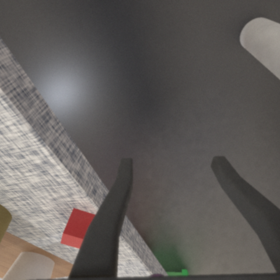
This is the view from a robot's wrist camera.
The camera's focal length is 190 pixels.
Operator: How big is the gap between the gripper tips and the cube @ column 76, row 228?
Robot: 11.9 cm.
